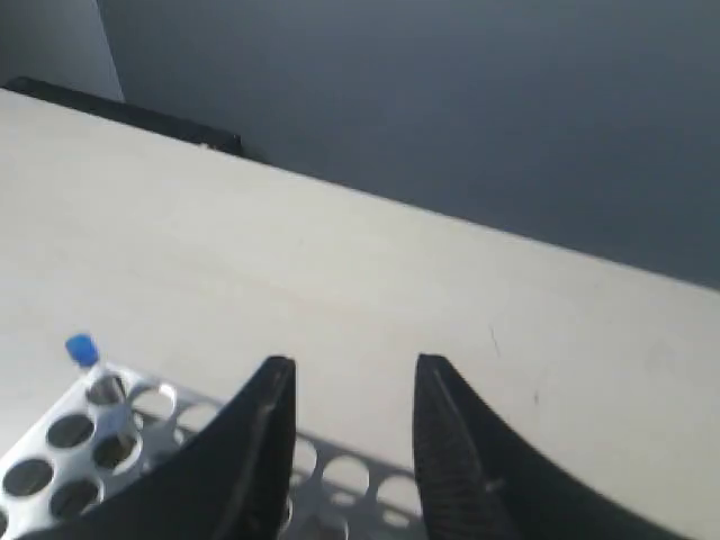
depth of point column 350, row 268
Answer in cm. Answer: ~49.6 cm
What's the camera's distance to point column 81, row 302 (cm)? Answer: ~45.8 cm
What is the depth value of point column 397, row 56 (cm)? Answer: ~81.4 cm
Depth to point column 83, row 225, please. Answer in cm. Answer: ~53.8 cm
how far away is point column 692, row 251 from the camera in this shot
Answer in cm. Answer: ~78.0 cm
Estimate the distance that separates point column 350, row 268 and point column 81, row 302. Answer in cm. Answer: ~22.4 cm
Distance of point column 363, row 379 from the lens (cm)? Answer: ~40.1 cm
